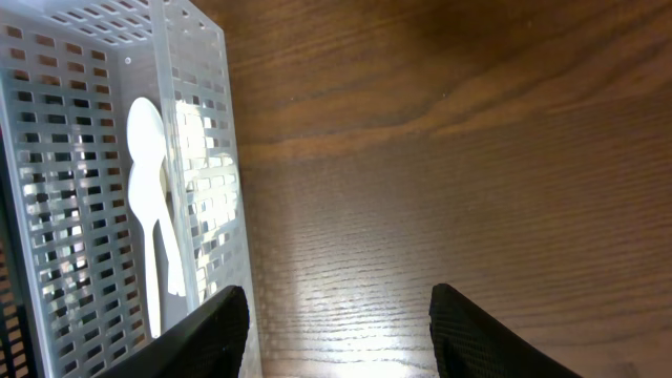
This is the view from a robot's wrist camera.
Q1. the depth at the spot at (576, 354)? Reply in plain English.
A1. Depth: 24.1 cm.

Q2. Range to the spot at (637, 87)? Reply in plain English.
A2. It's 21.6 cm away.

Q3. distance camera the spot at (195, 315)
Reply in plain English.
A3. Around 7.4 cm.

